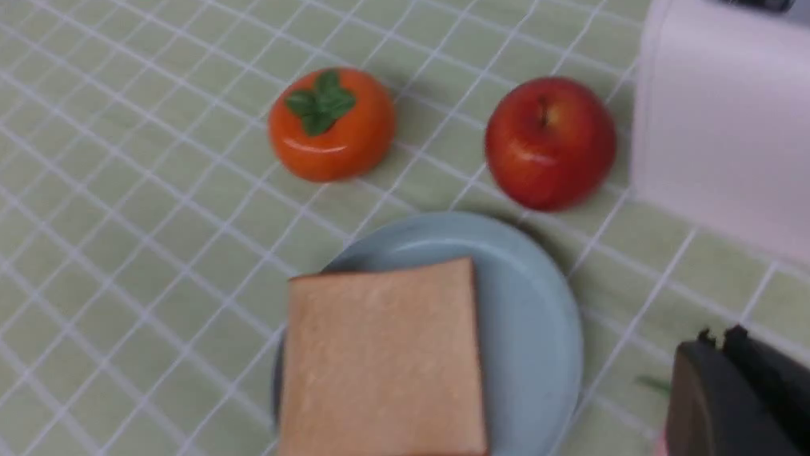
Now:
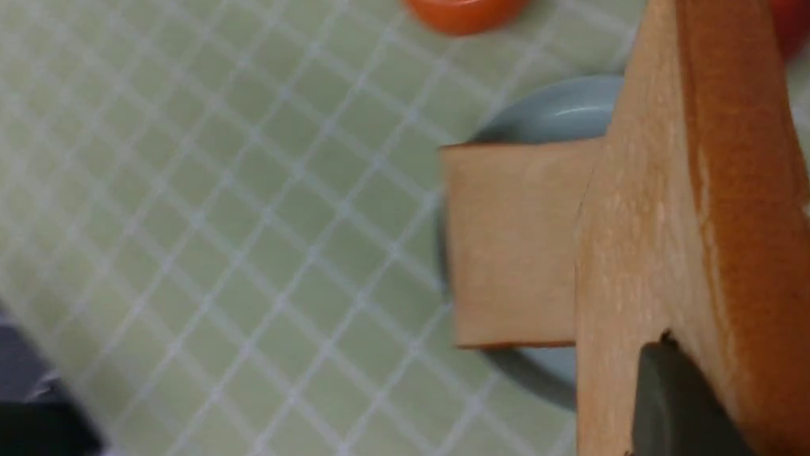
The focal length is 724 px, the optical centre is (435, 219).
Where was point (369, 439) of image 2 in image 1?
out of view
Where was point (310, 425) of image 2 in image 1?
out of view
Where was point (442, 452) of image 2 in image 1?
out of view
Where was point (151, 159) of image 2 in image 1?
out of view
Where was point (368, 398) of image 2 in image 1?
out of view
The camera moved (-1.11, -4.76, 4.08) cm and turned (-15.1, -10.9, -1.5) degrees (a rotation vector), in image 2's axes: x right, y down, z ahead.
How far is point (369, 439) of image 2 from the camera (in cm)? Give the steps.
Match in image 1: out of view, so can't triangulate
Depth ≈ 44.2 cm
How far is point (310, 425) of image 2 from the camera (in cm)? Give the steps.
Match in image 1: out of view, so can't triangulate
Depth ≈ 46.3 cm
